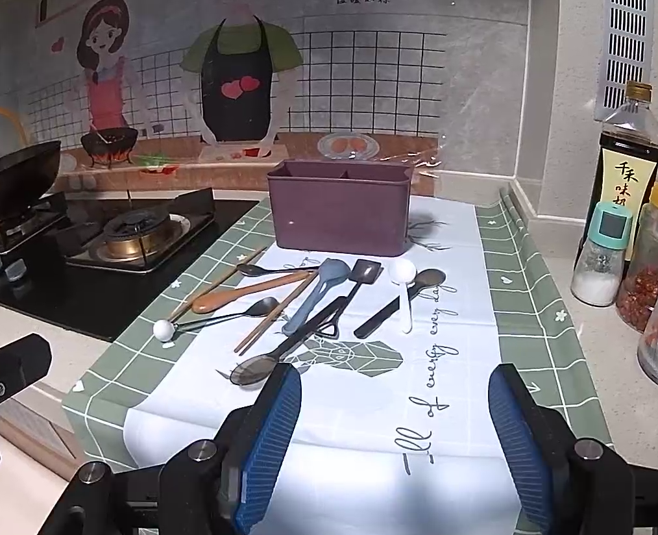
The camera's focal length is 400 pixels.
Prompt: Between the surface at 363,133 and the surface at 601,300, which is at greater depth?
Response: The surface at 363,133 is the more distant one.

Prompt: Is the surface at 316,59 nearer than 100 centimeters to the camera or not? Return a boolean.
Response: true

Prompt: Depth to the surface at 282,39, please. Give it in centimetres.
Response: Roughly 65.6 centimeters from the viewpoint.

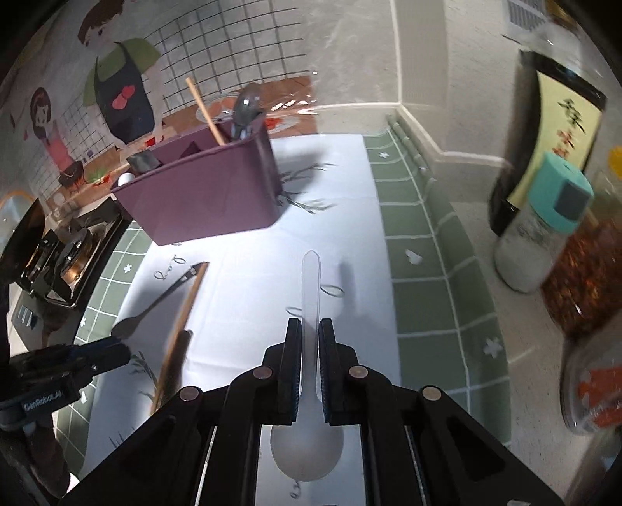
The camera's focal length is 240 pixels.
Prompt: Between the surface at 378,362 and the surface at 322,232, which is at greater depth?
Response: The surface at 322,232 is the more distant one.

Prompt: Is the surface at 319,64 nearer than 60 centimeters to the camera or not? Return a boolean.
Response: true

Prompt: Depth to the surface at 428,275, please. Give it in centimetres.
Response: Roughly 18.4 centimeters from the viewpoint.

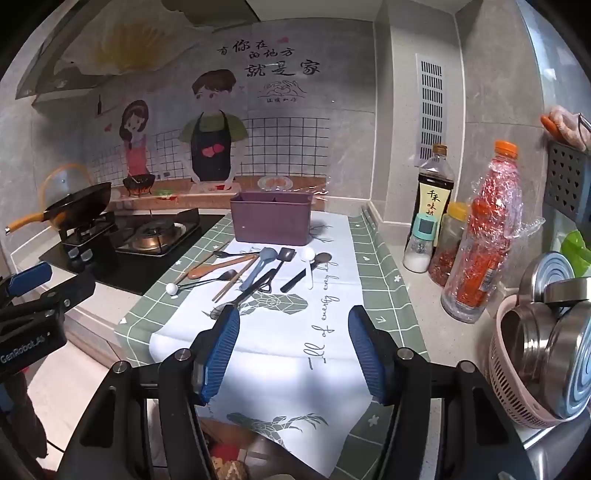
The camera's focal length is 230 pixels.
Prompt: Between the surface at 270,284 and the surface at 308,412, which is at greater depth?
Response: The surface at 270,284 is the more distant one.

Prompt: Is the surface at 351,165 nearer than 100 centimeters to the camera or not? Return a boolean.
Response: true

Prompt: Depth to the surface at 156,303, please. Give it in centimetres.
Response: Roughly 33.3 centimeters from the viewpoint.

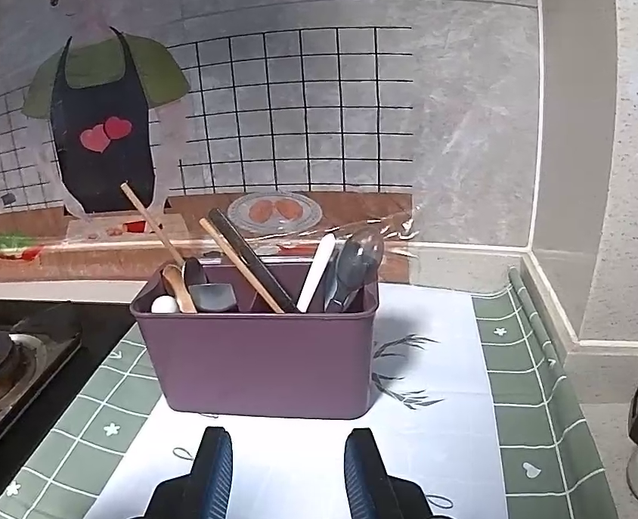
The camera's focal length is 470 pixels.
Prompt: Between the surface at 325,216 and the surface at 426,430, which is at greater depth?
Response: The surface at 325,216 is the more distant one.

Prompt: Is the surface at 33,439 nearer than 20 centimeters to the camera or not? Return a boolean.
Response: false

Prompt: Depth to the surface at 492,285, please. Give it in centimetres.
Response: Roughly 53.9 centimeters from the viewpoint.

